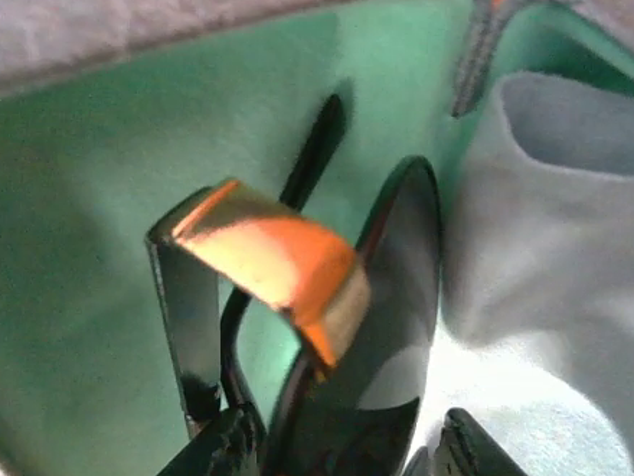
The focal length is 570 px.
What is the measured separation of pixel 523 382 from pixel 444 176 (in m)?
0.040

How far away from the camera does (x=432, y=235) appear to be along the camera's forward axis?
0.097m

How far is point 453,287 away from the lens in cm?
10.8

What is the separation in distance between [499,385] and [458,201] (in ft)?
0.124

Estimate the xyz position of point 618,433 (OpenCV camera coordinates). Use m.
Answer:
(0.047, 0.030, 0.086)

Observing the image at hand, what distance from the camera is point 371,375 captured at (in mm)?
82

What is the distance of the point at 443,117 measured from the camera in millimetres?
94

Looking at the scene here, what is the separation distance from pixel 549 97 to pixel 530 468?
0.071 metres

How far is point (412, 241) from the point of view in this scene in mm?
89

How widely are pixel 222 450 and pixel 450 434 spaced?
0.033m

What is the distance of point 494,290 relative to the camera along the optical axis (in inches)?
3.85

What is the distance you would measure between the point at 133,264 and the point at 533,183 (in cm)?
5.8

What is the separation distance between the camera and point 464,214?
0.322 feet

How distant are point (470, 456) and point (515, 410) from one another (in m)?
0.039

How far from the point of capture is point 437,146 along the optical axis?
0.097 meters

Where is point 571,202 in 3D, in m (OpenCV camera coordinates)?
(0.036, -0.005, 0.079)

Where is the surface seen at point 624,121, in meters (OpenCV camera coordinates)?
(0.039, -0.015, 0.070)

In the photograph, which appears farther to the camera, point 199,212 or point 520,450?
point 520,450

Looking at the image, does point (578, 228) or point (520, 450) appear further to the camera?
point (520, 450)

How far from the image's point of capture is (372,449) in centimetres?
8.8

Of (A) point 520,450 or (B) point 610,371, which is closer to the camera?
(B) point 610,371
